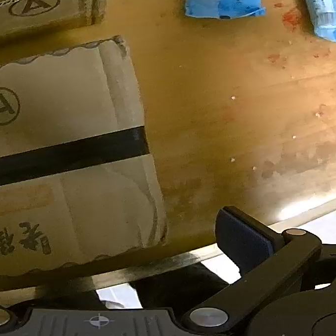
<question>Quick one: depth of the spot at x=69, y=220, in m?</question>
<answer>0.213 m</answer>
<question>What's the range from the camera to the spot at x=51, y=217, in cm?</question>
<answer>21.0 cm</answer>
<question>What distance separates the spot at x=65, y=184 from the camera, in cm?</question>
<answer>21.1 cm</answer>
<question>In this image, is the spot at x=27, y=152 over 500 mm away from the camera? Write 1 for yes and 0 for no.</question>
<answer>0</answer>
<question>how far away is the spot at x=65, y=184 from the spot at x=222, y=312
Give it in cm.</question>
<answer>16.1 cm</answer>
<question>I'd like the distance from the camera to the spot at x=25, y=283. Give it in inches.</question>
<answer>11.3 in</answer>
